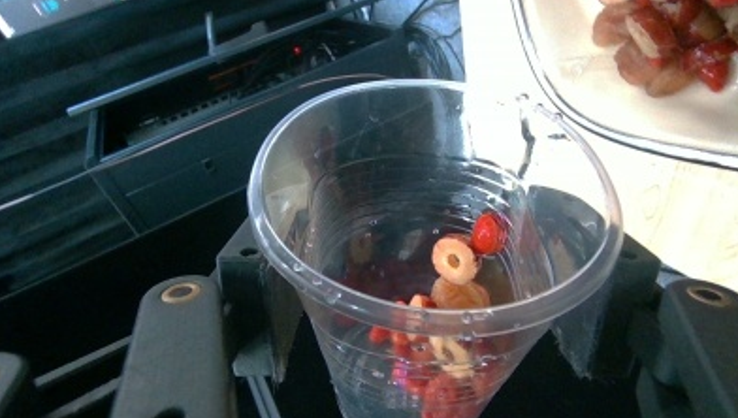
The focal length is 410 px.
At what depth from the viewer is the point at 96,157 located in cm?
118.7

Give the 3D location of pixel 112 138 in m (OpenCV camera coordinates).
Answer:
(-0.899, -0.248, 1.446)

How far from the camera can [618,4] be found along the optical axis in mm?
124

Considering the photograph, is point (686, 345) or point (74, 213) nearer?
point (686, 345)

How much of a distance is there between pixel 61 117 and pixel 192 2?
0.697 meters

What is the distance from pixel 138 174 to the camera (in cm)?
118.5

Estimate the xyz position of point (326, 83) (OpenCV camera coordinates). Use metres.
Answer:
(-0.130, -0.389, 1.269)

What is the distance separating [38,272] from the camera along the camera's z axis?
182.9 centimetres

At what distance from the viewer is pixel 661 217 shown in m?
0.287

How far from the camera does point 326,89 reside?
50.32 inches

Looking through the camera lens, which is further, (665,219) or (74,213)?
(74,213)

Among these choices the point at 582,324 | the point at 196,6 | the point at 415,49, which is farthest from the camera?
the point at 196,6

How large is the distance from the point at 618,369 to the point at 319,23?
54.57 inches

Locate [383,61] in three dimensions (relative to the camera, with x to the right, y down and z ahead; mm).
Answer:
(51, -517, 1419)

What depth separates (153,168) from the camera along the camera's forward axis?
119.1 cm

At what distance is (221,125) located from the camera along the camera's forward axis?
3.898 ft

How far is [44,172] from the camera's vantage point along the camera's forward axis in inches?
67.06

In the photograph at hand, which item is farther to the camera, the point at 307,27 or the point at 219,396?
the point at 307,27

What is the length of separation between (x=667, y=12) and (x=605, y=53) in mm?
31

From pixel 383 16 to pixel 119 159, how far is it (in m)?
1.107

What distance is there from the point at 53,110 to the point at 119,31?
1.320 ft

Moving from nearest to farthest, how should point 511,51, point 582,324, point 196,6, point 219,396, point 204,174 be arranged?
point 219,396, point 582,324, point 511,51, point 204,174, point 196,6

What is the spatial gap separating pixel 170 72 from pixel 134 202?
39.8cm
